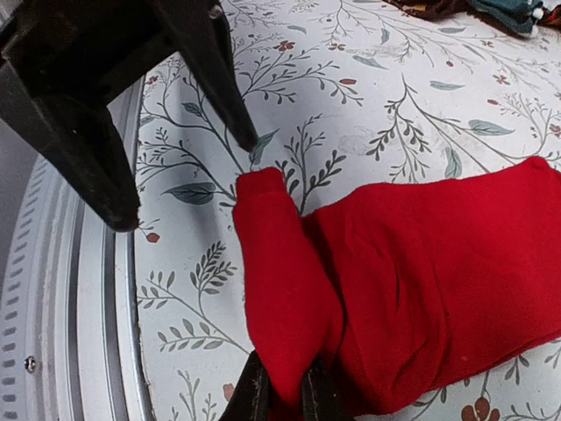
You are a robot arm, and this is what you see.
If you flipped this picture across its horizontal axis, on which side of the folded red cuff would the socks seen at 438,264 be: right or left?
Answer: right
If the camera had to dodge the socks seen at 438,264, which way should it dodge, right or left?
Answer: left
